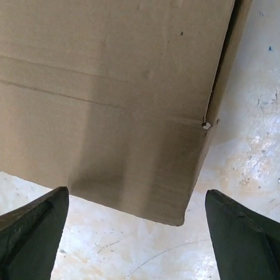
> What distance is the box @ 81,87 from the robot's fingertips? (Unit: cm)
6.6 centimetres
